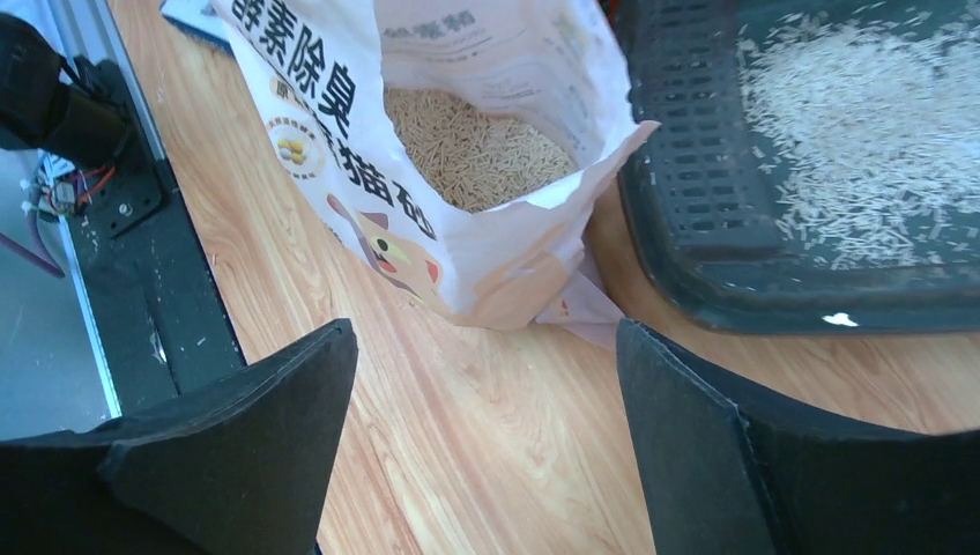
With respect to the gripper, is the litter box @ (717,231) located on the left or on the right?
right
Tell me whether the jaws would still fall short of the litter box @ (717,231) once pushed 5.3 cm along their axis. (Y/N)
Y
